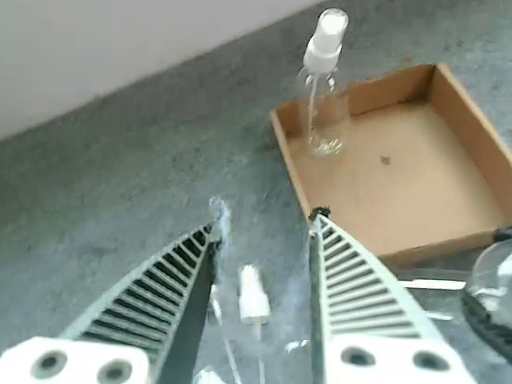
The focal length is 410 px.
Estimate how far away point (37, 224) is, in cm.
40.1
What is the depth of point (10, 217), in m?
0.413
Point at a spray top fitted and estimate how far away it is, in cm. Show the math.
Pixel: (323, 50)
Edge pixels: (312, 36), (341, 45)
Span in the image = sqrt((341 - 312)^2 + (45 - 36)^2) = 30 px
Real span: about 2.0 cm
Distance = focal length * real span / span in the image = 410 * 2.0 / 30 = 27.3 cm
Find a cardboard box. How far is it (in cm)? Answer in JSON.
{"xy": [424, 180], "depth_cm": 33.8}
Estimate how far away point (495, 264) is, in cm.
16.9
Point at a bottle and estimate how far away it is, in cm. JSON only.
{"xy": [325, 116], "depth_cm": 32.5}
